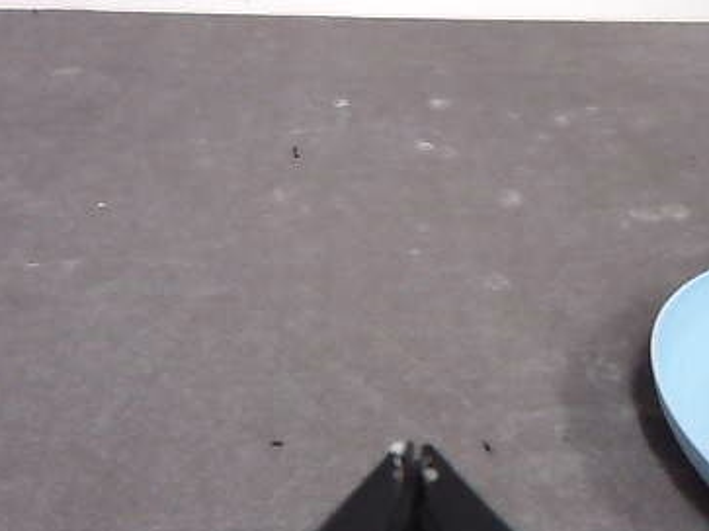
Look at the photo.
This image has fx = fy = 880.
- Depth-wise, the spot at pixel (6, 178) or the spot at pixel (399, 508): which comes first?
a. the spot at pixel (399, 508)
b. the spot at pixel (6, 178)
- a
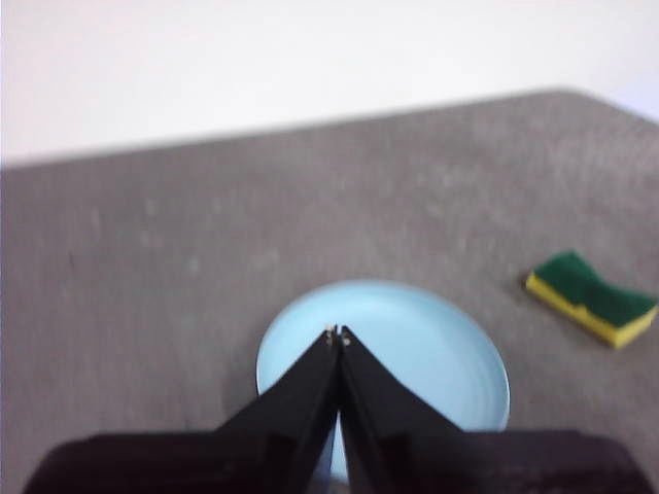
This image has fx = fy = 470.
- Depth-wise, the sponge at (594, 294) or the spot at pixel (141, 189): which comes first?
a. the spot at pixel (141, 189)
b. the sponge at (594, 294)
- b
